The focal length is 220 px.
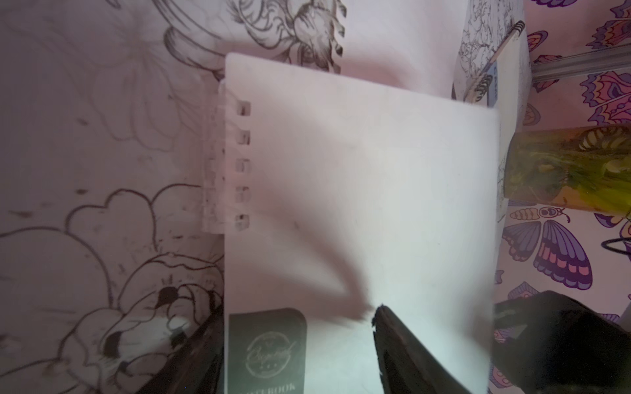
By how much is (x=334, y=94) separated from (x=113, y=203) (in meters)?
0.09

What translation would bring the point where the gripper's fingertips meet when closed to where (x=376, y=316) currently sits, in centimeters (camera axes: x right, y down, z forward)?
(3.1, 0.0, 0.0)

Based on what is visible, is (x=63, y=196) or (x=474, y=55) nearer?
(x=63, y=196)

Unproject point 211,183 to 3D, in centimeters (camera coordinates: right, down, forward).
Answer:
(-3.6, -0.3, 8.6)

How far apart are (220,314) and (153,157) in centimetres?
6.2

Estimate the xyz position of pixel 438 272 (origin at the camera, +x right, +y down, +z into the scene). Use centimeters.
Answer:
(7.5, 4.1, 12.3)

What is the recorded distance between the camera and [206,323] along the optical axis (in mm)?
87

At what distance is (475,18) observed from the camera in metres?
0.25

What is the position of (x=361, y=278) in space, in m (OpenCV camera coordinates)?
(0.028, 0.040, 0.111)

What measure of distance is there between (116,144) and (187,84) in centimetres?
2.9

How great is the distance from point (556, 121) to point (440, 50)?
0.62 meters

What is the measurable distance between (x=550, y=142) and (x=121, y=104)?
673mm

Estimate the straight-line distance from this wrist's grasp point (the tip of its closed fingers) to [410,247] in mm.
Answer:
63

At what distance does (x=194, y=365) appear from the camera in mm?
63

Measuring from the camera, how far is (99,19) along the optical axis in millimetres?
61

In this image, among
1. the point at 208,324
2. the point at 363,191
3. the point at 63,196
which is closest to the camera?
the point at 63,196

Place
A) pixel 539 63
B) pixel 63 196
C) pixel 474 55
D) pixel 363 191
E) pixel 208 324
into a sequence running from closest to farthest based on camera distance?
pixel 63 196, pixel 208 324, pixel 363 191, pixel 474 55, pixel 539 63

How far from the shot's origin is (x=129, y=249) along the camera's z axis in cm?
7.2

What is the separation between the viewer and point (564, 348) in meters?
0.14

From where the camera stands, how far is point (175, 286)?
8.2 cm

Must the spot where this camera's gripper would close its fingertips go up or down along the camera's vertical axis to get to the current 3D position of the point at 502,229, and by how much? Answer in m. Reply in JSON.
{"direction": "down", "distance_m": 0.034}

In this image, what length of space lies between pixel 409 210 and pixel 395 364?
0.06 m

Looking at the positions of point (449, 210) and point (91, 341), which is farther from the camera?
point (449, 210)

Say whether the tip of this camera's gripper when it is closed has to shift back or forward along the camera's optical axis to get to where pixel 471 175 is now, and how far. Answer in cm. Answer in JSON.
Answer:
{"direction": "forward", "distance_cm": 2.7}

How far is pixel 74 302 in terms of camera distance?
6.5 cm

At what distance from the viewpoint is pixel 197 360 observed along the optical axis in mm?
64

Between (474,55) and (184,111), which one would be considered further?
(474,55)
